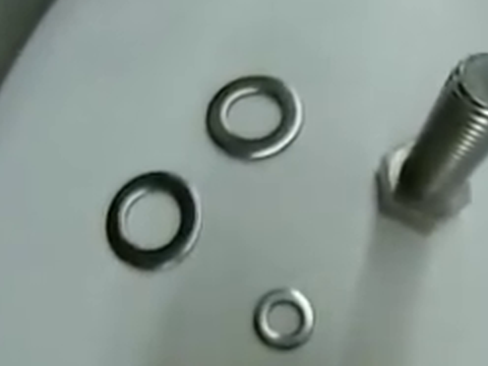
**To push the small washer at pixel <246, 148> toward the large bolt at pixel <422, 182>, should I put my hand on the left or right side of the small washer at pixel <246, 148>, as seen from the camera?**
Left.

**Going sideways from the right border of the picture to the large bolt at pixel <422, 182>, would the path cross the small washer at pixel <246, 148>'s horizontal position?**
No.

